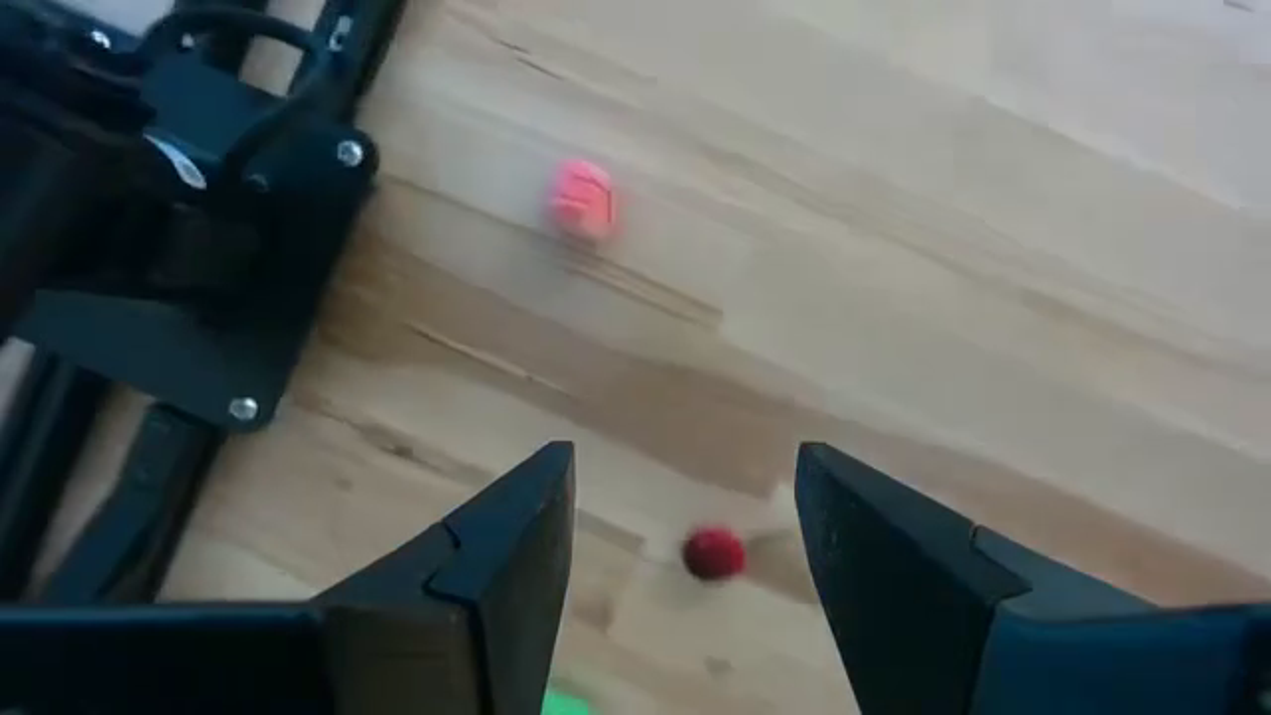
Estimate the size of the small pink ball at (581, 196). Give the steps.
Actual span: about 3.6 cm
Endpoints: (581, 159), (581, 243)
Span in the image = 243 - 159 = 84 px
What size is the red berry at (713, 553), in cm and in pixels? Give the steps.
Actual span: about 2.7 cm
Endpoints: (682, 553), (745, 553)
Span in the image = 745 - 682 = 63 px
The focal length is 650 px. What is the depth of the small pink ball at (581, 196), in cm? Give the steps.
Distance from the camera = focal length * actual span / span in the image = 650 * 3.6 / 84 = 27.9 cm
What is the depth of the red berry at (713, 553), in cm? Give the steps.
Distance from the camera = focal length * actual span / span in the image = 650 * 2.7 / 63 = 27.9 cm
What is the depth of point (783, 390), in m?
0.281
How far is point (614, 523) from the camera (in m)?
0.285
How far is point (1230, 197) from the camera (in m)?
0.271
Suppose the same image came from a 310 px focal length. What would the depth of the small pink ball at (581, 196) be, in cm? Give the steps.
Distance from the camera = focal length * actual span / span in the image = 310 * 3.6 / 84 = 13.3 cm
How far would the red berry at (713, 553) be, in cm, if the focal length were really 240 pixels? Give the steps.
Distance from the camera = focal length * actual span / span in the image = 240 * 2.7 / 63 = 10.3 cm
